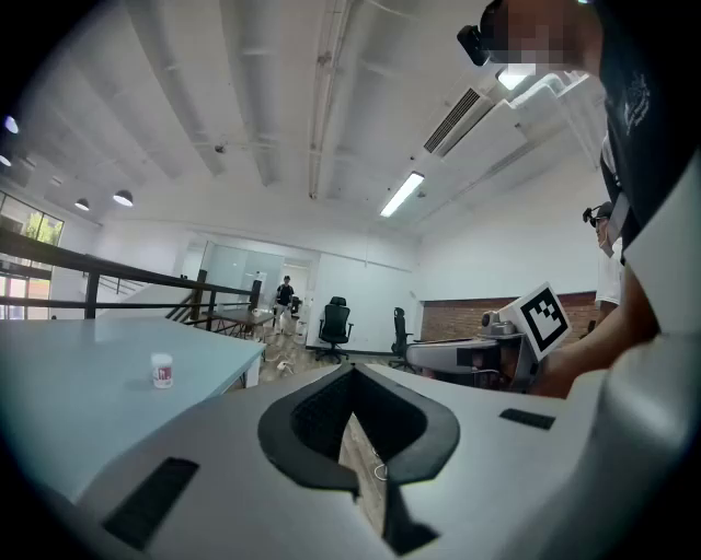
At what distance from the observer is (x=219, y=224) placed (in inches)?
125.90

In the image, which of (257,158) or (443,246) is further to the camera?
(443,246)

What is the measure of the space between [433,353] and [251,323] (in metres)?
1.771

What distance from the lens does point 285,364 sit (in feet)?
7.570

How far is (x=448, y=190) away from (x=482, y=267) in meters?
1.557

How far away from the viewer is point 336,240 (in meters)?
3.826

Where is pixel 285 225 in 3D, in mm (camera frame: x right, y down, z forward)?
(-1494, -1294, 3577)

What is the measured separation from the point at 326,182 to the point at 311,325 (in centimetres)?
311.6

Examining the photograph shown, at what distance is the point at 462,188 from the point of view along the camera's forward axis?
2.455m

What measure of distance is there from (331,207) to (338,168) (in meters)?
1.093

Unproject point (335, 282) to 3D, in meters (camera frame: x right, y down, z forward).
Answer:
(-0.328, 0.025, 3.772)

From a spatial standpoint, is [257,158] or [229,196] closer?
[257,158]

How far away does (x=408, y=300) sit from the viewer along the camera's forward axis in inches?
161.61

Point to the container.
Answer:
(162, 371)

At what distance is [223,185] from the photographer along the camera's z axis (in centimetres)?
326.2

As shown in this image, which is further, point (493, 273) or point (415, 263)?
point (415, 263)

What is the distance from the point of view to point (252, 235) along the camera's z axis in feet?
11.059

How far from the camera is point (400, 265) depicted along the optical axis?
4.138m
